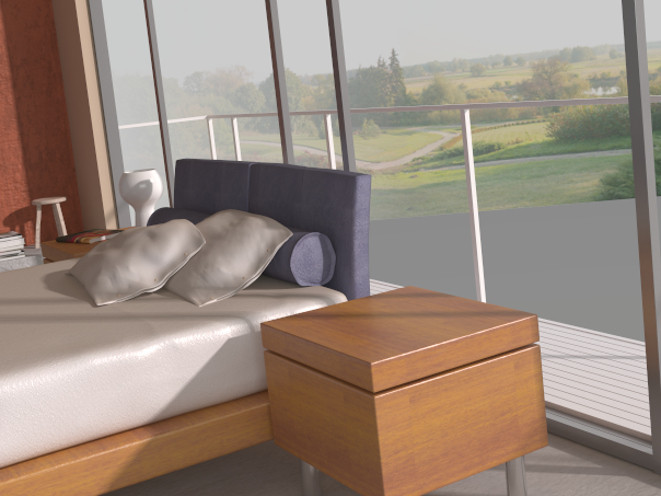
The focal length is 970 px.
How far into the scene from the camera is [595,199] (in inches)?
905

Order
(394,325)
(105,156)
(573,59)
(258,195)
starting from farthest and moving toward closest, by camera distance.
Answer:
1. (573,59)
2. (105,156)
3. (258,195)
4. (394,325)

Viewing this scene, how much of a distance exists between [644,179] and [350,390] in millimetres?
1035

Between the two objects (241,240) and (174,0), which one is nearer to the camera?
(241,240)

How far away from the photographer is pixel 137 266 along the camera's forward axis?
3.61m

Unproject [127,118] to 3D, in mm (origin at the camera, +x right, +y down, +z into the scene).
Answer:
(-5073, -3243, 24458)

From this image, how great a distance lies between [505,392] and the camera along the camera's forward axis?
268 cm

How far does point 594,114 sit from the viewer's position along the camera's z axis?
2261cm

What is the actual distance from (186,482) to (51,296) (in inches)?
36.8

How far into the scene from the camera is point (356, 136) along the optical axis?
23615 mm

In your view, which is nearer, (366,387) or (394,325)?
(366,387)

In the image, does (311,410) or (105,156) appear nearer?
(311,410)

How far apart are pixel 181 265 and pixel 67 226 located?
4142 millimetres

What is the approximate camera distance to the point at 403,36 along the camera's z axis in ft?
75.4

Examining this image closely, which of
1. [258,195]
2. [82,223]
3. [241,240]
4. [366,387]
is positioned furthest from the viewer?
[82,223]

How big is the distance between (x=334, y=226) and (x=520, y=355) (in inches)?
38.6

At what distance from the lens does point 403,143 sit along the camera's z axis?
23.5m

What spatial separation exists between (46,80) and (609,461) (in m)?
5.50

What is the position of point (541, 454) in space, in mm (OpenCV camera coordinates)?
(685, 671, 3165)

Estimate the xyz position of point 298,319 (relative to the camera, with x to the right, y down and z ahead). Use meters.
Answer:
(-0.10, 0.21, 2.97)

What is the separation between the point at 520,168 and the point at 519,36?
3131 millimetres

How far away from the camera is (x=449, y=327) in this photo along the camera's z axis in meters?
2.68

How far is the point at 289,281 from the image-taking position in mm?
3448
